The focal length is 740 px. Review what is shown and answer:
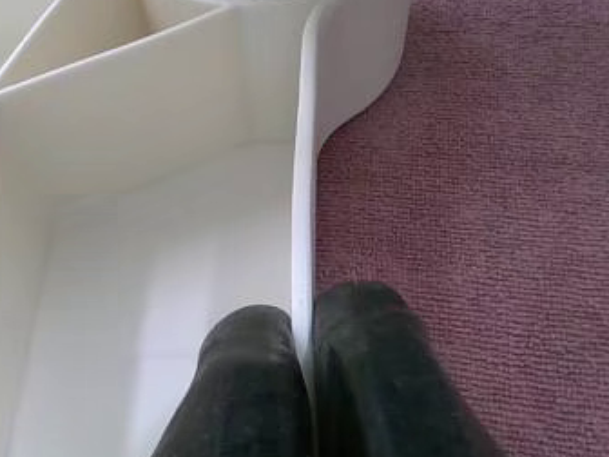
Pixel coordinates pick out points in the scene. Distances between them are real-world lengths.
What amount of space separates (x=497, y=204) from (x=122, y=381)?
78 mm

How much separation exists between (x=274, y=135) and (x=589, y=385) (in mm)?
82

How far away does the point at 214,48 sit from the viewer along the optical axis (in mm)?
145

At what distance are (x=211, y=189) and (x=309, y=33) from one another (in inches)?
1.63

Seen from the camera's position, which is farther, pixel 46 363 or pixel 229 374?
pixel 46 363

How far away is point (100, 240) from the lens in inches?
6.16

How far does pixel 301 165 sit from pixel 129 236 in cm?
5.0

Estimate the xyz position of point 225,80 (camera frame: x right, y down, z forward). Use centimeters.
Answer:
(-1.6, -3.0, 15.2)

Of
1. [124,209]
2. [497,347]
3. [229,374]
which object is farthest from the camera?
[124,209]

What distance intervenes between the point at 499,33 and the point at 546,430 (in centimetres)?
9.1

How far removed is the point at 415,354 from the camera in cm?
7.4

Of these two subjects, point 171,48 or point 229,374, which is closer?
point 229,374

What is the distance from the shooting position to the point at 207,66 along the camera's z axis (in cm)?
14.8

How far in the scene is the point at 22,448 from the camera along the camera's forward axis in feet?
0.428

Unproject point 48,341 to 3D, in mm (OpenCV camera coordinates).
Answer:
(-51, 23, 143)

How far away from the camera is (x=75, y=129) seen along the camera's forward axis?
0.484 feet

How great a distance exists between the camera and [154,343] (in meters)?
0.140

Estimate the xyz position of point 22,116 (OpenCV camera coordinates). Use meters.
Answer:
(-0.055, -0.022, 0.141)

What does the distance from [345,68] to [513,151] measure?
37 mm

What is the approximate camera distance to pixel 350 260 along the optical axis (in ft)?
0.453

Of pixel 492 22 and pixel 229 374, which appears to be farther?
pixel 492 22

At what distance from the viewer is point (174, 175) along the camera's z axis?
6.46 inches

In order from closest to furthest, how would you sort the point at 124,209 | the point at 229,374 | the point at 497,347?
the point at 229,374 → the point at 497,347 → the point at 124,209
